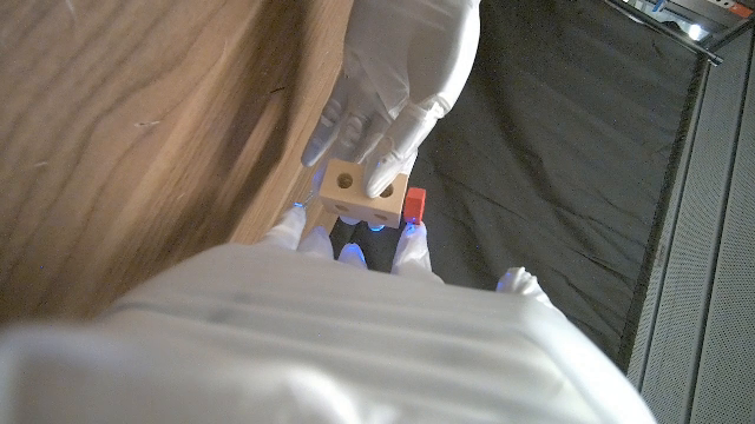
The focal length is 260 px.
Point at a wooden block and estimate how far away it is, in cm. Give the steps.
Pixel: (345, 200)
Endpoints: (322, 183), (403, 202)
Size in pixels = √((403 − 322)² + (202 − 183)²) = 83 px
True size ≈ 5.7 cm
Depth = focal length × true size / size in pixels = 260 × 5.7 / 83 = 17.9 cm
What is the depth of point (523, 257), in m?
0.701
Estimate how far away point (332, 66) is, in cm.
31.1
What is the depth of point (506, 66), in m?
0.792
